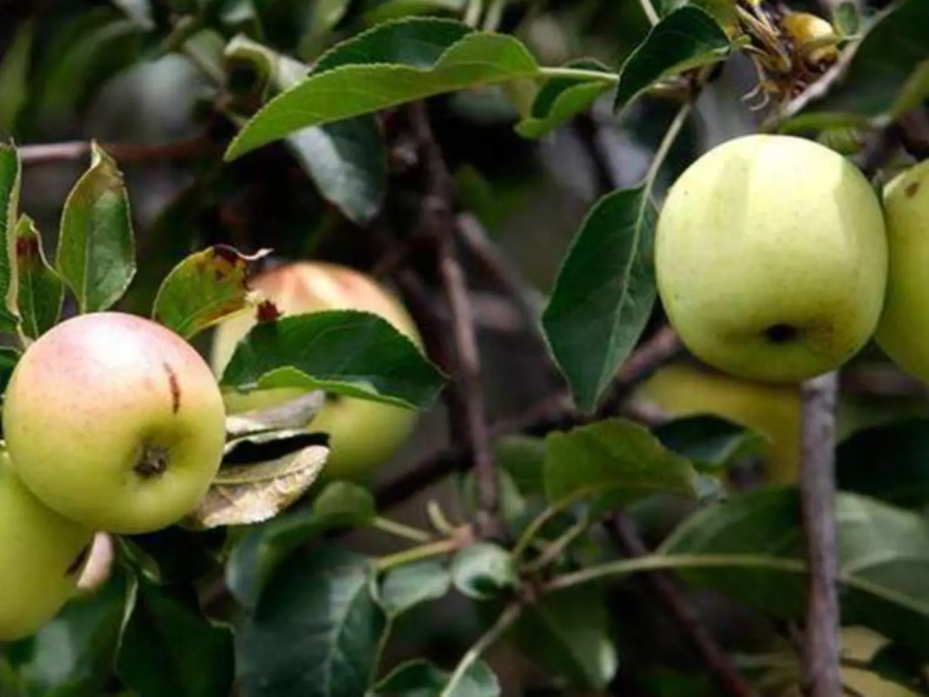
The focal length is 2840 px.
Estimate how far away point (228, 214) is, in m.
0.986
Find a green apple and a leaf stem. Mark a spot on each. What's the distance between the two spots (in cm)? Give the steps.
Green apple: pixel (771, 258), depth ~ 73.8 cm
Leaf stem: pixel (665, 146), depth ~ 81.6 cm
Difference across the image ~ 3.8 cm
Depth difference = 81.6 - 73.8 = 7.8 cm
Total distance = sqrt(difference across the image**2 + depth difference**2) = sqrt(3.8**2 + 7.8**2) = 8.7 cm
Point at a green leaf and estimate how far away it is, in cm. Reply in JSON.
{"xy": [384, 87], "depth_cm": 78.8}
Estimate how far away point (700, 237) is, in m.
0.749
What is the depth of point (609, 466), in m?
0.865
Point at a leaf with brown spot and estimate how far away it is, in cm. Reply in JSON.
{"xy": [258, 489], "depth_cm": 78.4}
